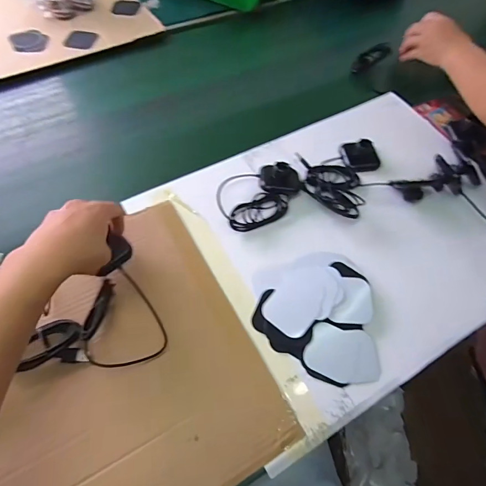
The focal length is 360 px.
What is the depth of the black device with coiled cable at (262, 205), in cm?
50.9
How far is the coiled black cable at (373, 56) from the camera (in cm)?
70.6
